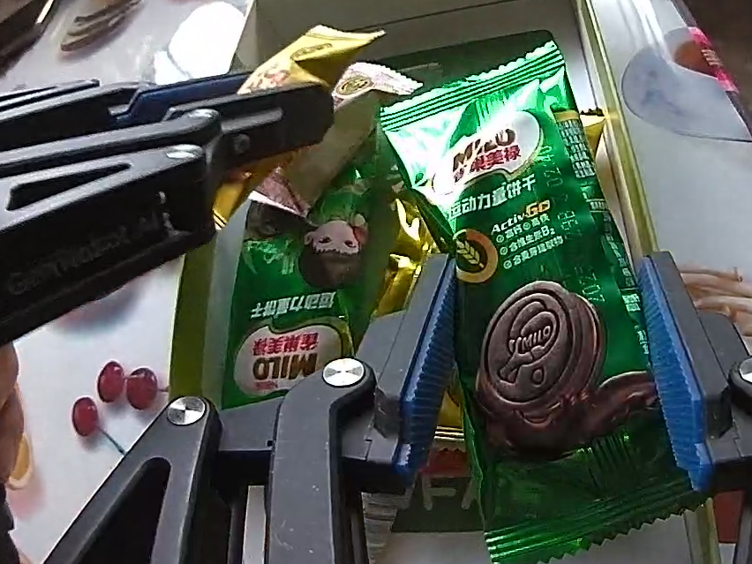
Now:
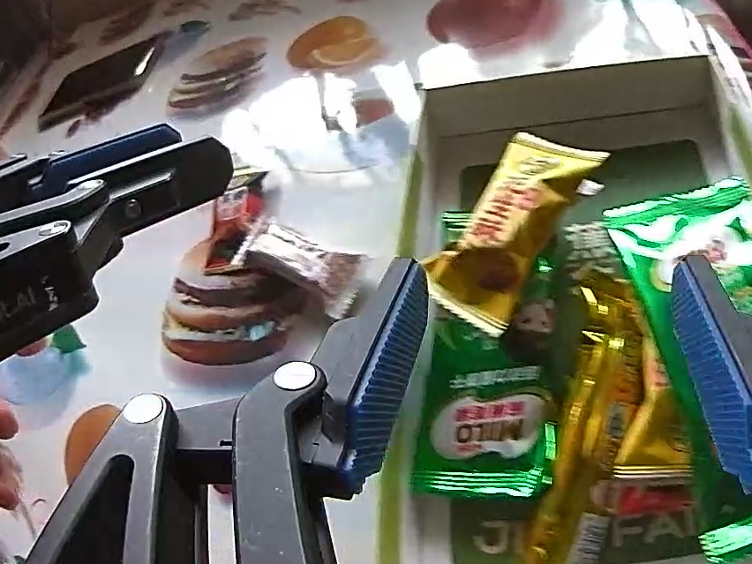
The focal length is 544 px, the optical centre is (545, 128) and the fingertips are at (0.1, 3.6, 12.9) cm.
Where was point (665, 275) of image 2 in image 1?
[445, 178]
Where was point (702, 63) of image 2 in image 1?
out of view
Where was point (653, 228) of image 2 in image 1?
[439, 118]
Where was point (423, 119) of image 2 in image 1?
[251, 27]
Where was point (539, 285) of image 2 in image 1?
[343, 198]
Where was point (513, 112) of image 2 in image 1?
[349, 11]
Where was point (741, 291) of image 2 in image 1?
[536, 201]
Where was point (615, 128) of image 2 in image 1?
[462, 21]
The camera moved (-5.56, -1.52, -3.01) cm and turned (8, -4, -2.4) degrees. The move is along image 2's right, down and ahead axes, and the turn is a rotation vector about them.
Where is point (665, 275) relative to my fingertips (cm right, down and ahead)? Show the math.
Same point in image 1: (445, 178)
Lens distortion: small
Without the rotation = (445, 178) rotated by (-8, 4, 2.4) degrees = (478, 252)
Shift in x = 478 − 665 = -187 px
Pixels from centre = 478 − 545 = -67 px
Depth = (focal length × move right − pixels from centre × move ahead) ÷ shift = (544 × (-5.56) − (-67) × (-3.01)) ÷ (-187) = (-3024.64 − 201.67) ÷ (-187) = -3226.31 ÷ (-187) = 17.3 cm
Right of the camera ≈ 4.0 cm
Down from the camera ≈ 4.9 cm
Offset = (right, down, depth) − fingertips = (4.0, 4.9, 17.3) − (0.1, 3.6, 12.9) = (3.9, 1.3, 4.4) cm
Would the fingertips close on that exact spot? no
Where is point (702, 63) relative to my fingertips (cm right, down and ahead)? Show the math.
Same point in image 1: out of view, so can't triangulate
Depth by eye ≈ 26.5 cm
Right of the camera ≈ 7.9 cm
Down from the camera ≈ -3.2 cm
Offset = (right, down, depth) − fingertips = (7.9, -3.2, 26.5) − (0.1, 3.6, 12.9) = (7.8, -6.8, 13.6) cm
Would the fingertips close on that exact spot? no
